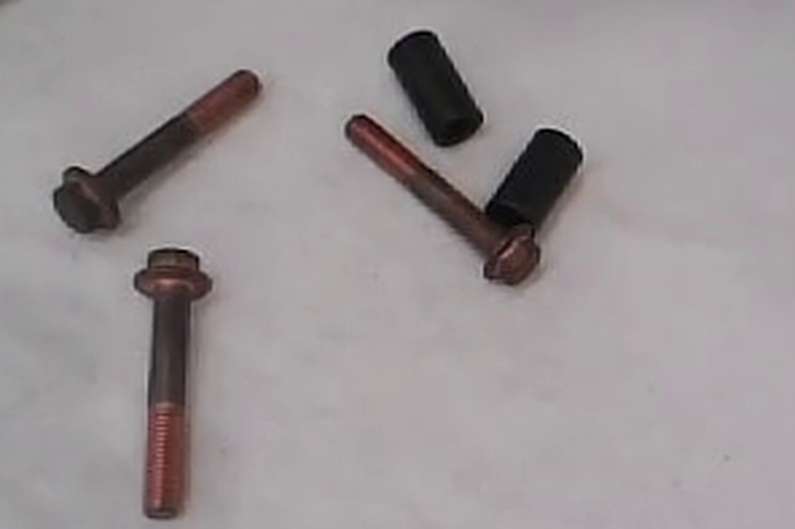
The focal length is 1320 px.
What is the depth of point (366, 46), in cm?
43.9
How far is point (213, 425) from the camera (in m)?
0.368
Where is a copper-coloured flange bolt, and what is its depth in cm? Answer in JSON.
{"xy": [89, 197], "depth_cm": 37.6}
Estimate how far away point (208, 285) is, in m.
0.380
